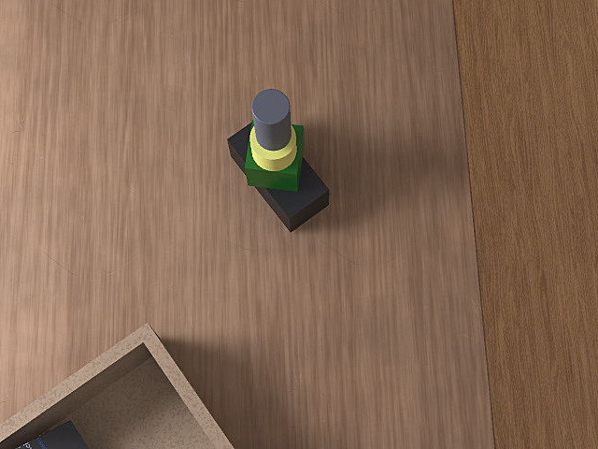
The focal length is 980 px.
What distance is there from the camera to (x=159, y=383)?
101.0 centimetres

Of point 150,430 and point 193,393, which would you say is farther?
point 150,430

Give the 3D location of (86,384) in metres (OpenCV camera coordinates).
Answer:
(-0.206, 0.155, 0.949)

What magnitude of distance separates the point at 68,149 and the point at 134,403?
11.59 inches

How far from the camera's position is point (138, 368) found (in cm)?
101.5

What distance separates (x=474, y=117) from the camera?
6.841 ft

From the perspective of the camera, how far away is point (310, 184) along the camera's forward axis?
1020 mm

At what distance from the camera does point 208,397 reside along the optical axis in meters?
1.009

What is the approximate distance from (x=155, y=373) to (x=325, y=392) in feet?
0.581

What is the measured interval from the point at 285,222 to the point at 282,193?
4.0 centimetres

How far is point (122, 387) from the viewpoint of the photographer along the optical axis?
3.313ft

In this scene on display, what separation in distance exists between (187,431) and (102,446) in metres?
0.087

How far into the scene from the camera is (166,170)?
1082 mm

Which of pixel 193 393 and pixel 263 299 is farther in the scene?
pixel 263 299

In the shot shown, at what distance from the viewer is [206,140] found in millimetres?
1092

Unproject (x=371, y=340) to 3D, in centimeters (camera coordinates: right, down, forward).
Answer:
(7.6, 12.2, 102.3)

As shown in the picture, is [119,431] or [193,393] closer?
[193,393]

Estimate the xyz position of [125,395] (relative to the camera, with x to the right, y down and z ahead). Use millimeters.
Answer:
(-178, 175, 1007)

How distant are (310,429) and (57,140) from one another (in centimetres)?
42.5

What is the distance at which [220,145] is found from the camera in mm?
1090

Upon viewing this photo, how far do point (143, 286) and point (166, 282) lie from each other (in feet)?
0.083
